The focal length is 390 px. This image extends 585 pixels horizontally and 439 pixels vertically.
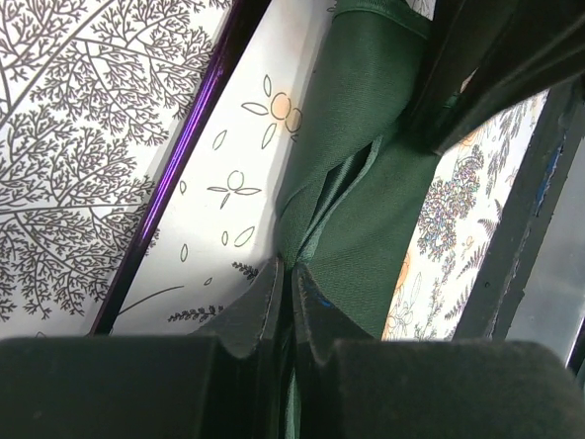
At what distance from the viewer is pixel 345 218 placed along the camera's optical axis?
16.0 centimetres

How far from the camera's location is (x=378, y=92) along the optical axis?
5.46 inches

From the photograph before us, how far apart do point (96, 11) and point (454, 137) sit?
0.436 feet

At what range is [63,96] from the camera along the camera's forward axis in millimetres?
94

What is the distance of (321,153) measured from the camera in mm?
136

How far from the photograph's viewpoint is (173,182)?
116 mm

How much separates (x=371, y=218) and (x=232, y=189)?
66 mm

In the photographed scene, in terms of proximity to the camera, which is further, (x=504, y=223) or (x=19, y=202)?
(x=504, y=223)

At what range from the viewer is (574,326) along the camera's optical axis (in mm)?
641

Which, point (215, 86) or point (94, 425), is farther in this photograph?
point (215, 86)

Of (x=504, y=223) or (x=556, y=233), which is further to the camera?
(x=556, y=233)

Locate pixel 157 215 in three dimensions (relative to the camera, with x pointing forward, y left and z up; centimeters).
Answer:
(11.5, 4.0, 0.1)

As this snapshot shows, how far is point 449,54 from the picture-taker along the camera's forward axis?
129 mm

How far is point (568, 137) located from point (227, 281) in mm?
398

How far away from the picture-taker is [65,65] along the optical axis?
9.3 centimetres

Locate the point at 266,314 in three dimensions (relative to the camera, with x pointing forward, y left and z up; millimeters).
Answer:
(91, 6, -22)

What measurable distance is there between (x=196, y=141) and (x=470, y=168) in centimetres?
19.5

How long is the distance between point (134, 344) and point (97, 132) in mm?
84

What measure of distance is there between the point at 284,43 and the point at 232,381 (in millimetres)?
120

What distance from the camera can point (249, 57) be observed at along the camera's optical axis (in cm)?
12.6

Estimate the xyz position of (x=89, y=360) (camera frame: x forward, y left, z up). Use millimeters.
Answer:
(32, 17, -12)

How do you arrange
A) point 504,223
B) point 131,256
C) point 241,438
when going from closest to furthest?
point 241,438
point 131,256
point 504,223

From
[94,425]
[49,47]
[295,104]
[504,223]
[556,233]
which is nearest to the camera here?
[94,425]
